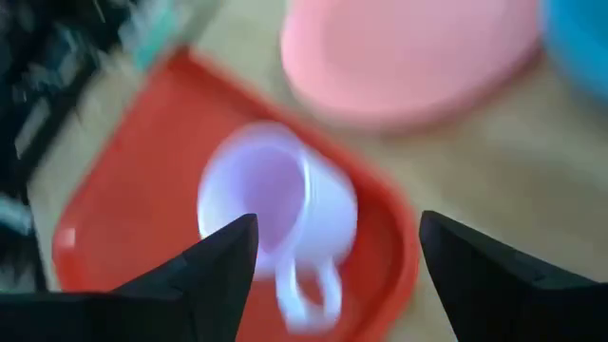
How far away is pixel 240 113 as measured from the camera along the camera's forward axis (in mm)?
349

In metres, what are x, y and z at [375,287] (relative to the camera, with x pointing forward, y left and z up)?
(0.224, -0.048, -0.085)

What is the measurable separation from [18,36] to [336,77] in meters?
0.881

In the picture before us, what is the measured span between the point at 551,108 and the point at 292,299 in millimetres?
206

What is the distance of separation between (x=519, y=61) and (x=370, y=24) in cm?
13.6

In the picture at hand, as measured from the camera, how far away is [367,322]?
0.210 m

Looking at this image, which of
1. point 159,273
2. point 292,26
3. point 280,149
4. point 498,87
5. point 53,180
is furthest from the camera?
point 53,180

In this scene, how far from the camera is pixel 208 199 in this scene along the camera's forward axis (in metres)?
0.203

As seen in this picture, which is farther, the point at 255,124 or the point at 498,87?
the point at 255,124

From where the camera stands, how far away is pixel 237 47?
0.394 m

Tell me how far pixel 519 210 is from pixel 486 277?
156 mm

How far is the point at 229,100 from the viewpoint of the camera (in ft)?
1.193

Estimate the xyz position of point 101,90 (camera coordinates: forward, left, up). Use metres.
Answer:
(0.565, 0.387, 0.147)

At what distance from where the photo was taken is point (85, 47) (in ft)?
1.919

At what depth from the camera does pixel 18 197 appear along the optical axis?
0.592 m

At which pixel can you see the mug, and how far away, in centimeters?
(271,214), 23.6 centimeters

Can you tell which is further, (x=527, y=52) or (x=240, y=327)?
(x=240, y=327)

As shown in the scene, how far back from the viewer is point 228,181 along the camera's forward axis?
0.691 ft
